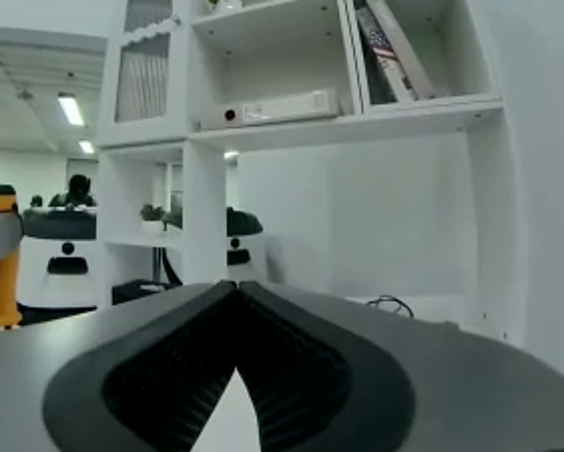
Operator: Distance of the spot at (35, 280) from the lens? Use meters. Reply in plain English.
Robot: 1.00 m.
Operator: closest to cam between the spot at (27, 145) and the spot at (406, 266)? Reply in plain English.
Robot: The spot at (406, 266).
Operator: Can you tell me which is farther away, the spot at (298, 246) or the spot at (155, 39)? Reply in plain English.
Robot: Looks like the spot at (298, 246).
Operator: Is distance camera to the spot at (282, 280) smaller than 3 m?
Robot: yes
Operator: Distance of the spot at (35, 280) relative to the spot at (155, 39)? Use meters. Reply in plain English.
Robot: They're about 1.02 m apart.
